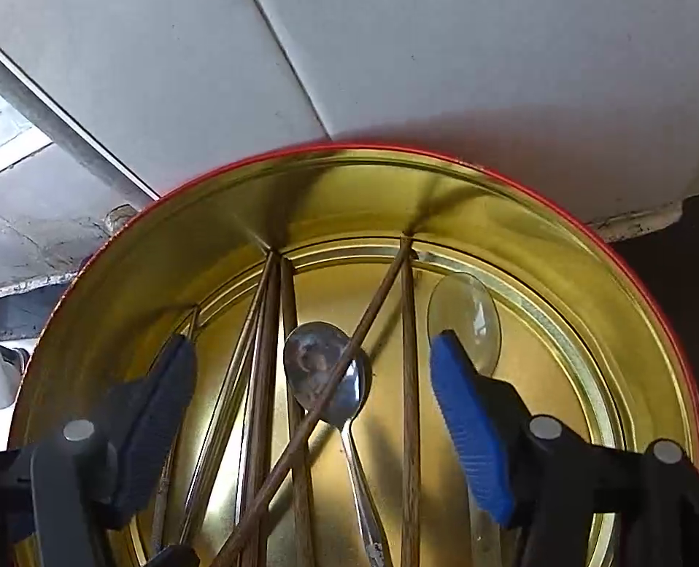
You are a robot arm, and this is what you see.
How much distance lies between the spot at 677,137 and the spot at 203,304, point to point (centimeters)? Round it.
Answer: 28 cm
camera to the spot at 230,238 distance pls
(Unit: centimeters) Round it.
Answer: 22 cm
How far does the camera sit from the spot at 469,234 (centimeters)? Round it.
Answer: 20 cm
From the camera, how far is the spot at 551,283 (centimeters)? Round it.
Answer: 18 cm
